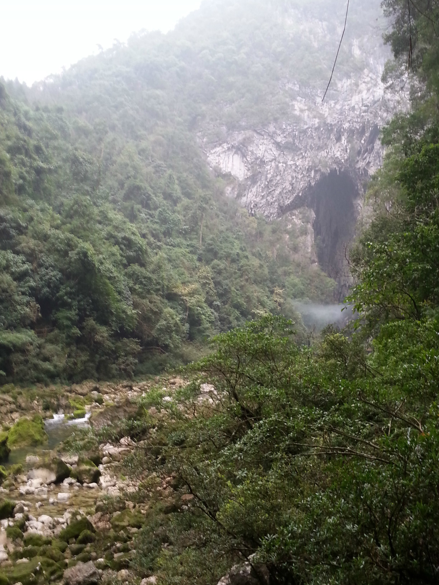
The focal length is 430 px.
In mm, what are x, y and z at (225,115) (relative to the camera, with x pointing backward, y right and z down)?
(-57601, 867, -23696)

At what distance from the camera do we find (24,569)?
5.56 m

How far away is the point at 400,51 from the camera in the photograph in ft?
41.0

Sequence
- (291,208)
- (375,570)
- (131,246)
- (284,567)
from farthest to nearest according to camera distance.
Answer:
(291,208) → (131,246) → (284,567) → (375,570)

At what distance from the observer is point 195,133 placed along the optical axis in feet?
187

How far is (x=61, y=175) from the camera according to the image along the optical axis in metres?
29.4

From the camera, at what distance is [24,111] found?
32.6m

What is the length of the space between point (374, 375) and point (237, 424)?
1.72 meters

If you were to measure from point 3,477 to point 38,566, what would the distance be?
382 centimetres

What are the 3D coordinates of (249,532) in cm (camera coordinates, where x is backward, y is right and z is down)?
(-353, 25, 198)

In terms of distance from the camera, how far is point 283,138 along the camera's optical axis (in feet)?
179

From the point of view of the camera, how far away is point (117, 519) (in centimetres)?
673

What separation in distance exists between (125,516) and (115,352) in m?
15.5

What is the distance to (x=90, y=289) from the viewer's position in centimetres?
2163

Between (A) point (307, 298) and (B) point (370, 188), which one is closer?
(B) point (370, 188)

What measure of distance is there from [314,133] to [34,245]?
139ft

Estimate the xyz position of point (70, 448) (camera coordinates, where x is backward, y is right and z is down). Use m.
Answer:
(-6.86, -2.35, 2.46)

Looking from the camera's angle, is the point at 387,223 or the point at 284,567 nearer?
the point at 284,567

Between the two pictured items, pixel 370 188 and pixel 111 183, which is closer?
pixel 370 188

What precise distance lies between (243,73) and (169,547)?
6697cm

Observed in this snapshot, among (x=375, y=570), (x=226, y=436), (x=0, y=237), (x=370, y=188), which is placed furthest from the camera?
(x=0, y=237)

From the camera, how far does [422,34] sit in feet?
35.2

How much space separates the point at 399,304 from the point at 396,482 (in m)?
4.73
